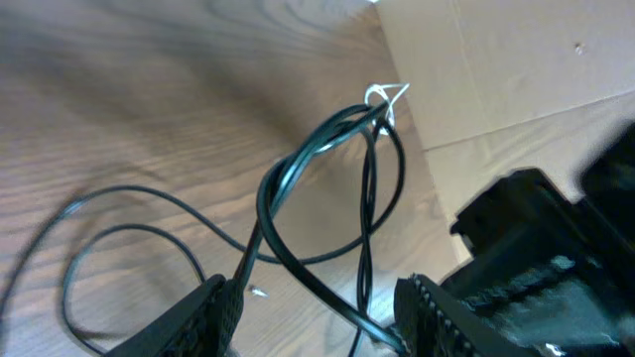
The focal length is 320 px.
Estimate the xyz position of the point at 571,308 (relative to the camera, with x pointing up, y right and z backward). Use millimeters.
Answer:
(-48, 93, -117)

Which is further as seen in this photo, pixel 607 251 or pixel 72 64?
pixel 72 64

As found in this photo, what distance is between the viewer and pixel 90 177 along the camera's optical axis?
0.264 meters

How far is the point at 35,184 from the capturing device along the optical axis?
23.6cm

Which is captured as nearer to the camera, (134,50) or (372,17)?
(134,50)

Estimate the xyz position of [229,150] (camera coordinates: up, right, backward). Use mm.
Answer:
(34, -106, -379)

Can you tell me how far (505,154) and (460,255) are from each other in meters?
0.313

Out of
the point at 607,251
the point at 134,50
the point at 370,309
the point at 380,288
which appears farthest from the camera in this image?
the point at 380,288

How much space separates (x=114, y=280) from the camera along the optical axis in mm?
261

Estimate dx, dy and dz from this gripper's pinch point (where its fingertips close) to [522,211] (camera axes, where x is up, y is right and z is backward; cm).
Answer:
(1.9, 9.0, -4.6)

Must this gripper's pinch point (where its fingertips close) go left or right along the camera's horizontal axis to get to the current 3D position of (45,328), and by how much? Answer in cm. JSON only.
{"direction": "left", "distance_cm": 19.1}

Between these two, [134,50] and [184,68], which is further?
[184,68]

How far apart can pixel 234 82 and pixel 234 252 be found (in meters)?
0.210

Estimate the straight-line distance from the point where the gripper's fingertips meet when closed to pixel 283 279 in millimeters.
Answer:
322

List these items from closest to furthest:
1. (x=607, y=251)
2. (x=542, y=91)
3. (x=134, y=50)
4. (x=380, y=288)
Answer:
(x=607, y=251) < (x=134, y=50) < (x=380, y=288) < (x=542, y=91)

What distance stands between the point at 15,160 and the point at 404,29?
0.814 metres

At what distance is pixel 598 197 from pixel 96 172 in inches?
13.02

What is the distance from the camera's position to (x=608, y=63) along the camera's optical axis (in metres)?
0.615

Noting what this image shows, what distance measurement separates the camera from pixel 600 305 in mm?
117

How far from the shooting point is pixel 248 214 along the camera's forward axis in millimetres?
381

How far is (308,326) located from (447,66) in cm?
67.7

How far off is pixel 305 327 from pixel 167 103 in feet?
1.026

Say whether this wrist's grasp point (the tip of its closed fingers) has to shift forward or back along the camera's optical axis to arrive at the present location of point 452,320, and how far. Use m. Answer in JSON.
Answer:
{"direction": "back", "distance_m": 0.028}

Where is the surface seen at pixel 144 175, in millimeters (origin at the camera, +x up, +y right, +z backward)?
(4, -163, -298)

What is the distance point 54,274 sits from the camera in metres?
0.233

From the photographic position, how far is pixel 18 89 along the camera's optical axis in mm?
240

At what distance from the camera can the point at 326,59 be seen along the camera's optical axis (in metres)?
0.594
